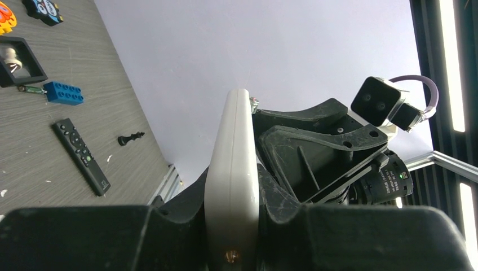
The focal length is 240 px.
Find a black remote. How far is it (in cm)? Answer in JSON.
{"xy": [67, 132], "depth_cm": 41.5}
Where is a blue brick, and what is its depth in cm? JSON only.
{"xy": [63, 93], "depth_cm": 42.9}
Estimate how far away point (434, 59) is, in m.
2.21
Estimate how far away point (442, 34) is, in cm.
204.0
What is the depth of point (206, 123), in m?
0.84
